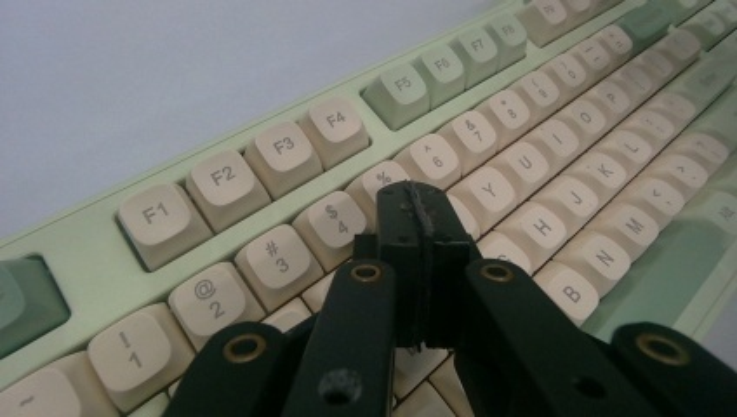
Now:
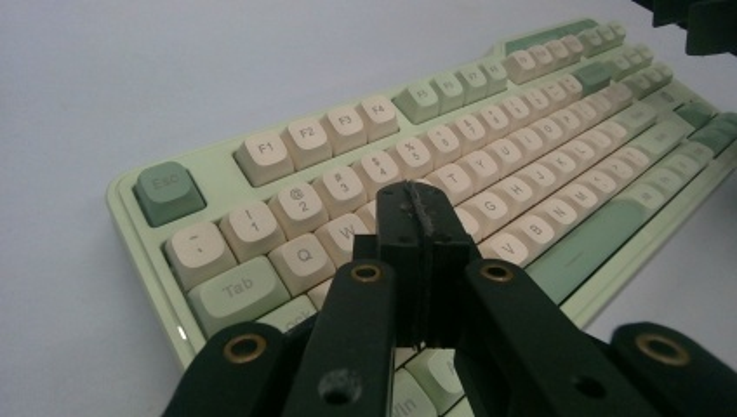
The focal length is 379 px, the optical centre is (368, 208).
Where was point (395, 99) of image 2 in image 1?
[364, 92]
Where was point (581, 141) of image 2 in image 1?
[632, 132]
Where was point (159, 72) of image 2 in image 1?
[44, 63]
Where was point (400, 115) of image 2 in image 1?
[371, 119]
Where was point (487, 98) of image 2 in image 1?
[498, 73]
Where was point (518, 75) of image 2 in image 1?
[542, 34]
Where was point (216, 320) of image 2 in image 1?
out of view
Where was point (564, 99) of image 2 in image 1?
[606, 66]
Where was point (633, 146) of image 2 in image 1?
[704, 131]
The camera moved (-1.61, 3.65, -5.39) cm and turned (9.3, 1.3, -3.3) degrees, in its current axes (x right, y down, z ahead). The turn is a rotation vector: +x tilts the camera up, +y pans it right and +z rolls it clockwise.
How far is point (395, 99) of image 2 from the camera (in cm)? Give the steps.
Match in image 1: (364, 92)
Lens distortion: small
Corrected for the turn = (364, 92) rotated by (-9.3, -1.3, 3.3) degrees = (360, 156)
Disparity in y = 156 - 99 = 57 px
Pixels from centre = 156 - 208 = -52 px
Depth = (focal length * move down - pixels from centre * move ahead) / disparity = (379 * 3.65 - (-52) * (-5.39)) / 57 = (1383.35 - 280.28) / 57 = 1103.07 / 57 = 19.4 cm
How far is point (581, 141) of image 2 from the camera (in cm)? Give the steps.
Match in image 1: (632, 132)
Lens distortion: small
Corrected for the turn = (632, 132) rotated by (-9.3, -1.3, 3.3) degrees = (618, 210)
Disparity in y = 210 - 141 = 69 px
Pixels from centre = 210 - 208 = 2 px
Depth = (focal length * move down - pixels from centre * move ahead) / disparity = (379 * 3.65 - 2 * (-5.39)) / 69 = (1383.35 - (-10.78)) / 69 = 1394.13 / 69 = 20.2 cm
